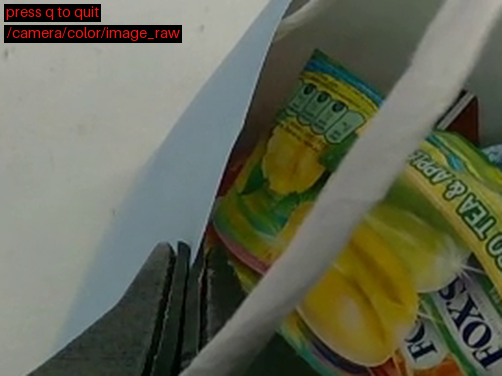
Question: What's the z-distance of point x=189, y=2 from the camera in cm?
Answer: About 45.3 cm from the camera.

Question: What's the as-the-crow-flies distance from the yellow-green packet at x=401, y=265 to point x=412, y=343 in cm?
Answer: I get 1.9 cm.

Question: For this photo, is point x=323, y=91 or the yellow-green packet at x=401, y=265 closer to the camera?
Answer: That's the yellow-green packet at x=401, y=265.

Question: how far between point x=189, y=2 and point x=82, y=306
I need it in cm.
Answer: The distance is about 19.9 cm.

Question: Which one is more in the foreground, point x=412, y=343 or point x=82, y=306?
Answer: Point x=412, y=343, I think.

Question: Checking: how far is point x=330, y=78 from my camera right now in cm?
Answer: Roughly 21.4 cm from the viewpoint.

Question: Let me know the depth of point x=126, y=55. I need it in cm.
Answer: Somewhere near 43.4 cm.

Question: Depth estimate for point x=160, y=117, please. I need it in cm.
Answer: I'd say 42.8 cm.

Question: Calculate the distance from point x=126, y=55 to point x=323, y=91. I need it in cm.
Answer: About 24.7 cm, straight-line.

